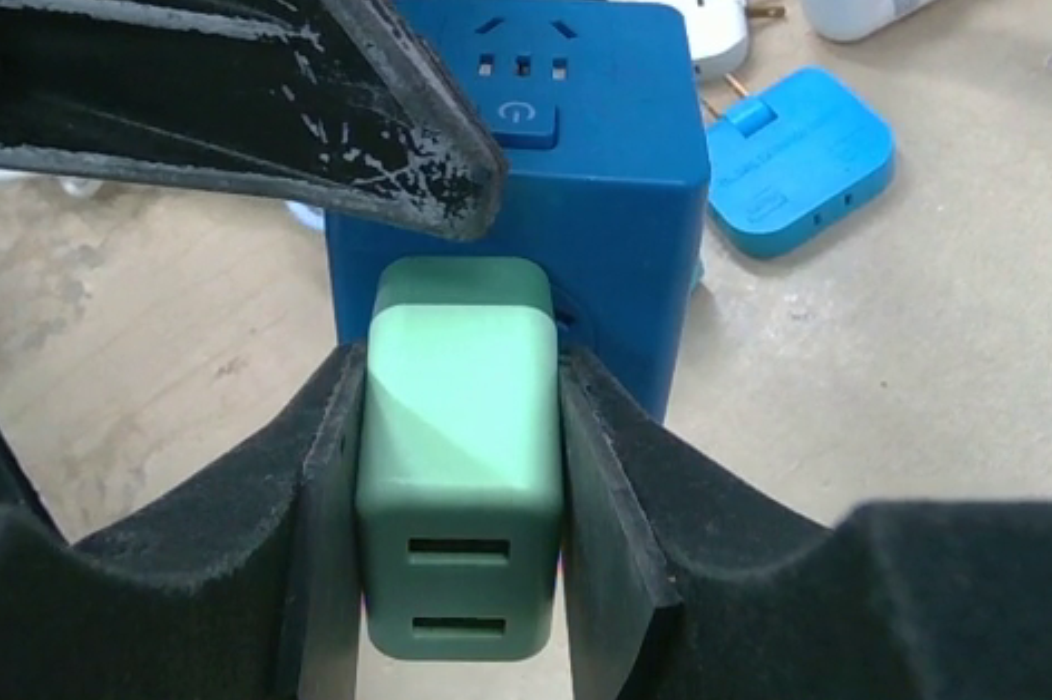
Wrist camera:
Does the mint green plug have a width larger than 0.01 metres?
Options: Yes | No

Yes

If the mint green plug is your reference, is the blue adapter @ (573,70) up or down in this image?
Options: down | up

up

